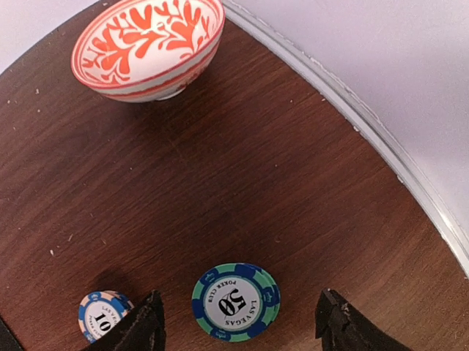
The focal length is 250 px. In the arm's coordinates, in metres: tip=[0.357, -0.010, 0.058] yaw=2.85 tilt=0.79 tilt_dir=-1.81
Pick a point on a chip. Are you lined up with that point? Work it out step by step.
Chip: pixel (235, 303)
Where the gripper would land, going straight down: (243, 301)
Error right in the picture ≈ -0.005 m
Error up in the picture ≈ -0.001 m
Picture right, in the arm's axes = (cos(yaw), sin(yaw)) = (cos(2.85), sin(2.85)) = (-0.958, 0.287)
Picture up, in the arm's axes = (-sin(yaw), cos(yaw)) = (-0.287, -0.958)
Move = error right × picture right + error up × picture up = -0.005 × (-0.958, 0.287) + (-0.001) × (-0.287, -0.958) = (0.005, 0.000) m
Goal = tip + move = (0.357, -0.010) + (0.005, 0.000) = (0.362, -0.010) m
Length of the move = √(0.005² + 0.000²) = 0.005 m
Lined up (within 0.02 m)? 0.005 < 0.02, so yes
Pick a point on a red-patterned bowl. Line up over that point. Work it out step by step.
Red-patterned bowl: pixel (143, 49)
Where the gripper would land, going straight down: (243, 301)
Error right in the picture ≈ -0.084 m
Error up in the picture ≈ 0.189 m
Picture right, in the arm's axes = (cos(yaw), sin(yaw)) = (cos(2.85), sin(2.85)) = (-0.958, 0.287)
Picture up, in the arm's axes = (-sin(yaw), cos(yaw)) = (-0.287, -0.958)
Move = error right × picture right + error up × picture up = -0.084 × (-0.958, 0.287) + 0.189 × (-0.287, -0.958) = (0.026, -0.205) m
Goal = tip + move = (0.357, -0.010) + (0.026, -0.205) = (0.383, -0.215) m
Length of the move = √(0.026² + (-0.205)²) = 0.207 m
Already lined up (within 0.02 m)? 0.207 ≥ 0.02, so no
